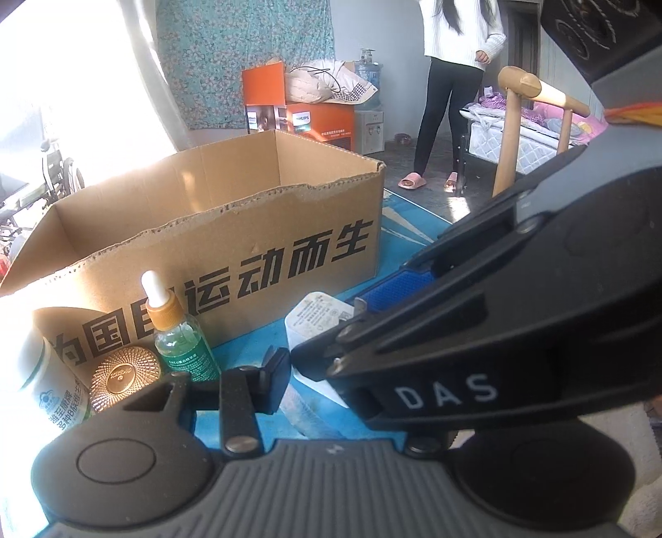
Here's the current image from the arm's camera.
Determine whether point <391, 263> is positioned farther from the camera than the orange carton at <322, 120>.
nope

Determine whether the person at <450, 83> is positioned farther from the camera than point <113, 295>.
yep

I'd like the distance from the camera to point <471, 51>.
124.3 centimetres

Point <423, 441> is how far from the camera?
6.1 centimetres

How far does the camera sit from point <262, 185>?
40.2 centimetres

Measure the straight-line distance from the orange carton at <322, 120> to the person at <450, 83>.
79.8 centimetres

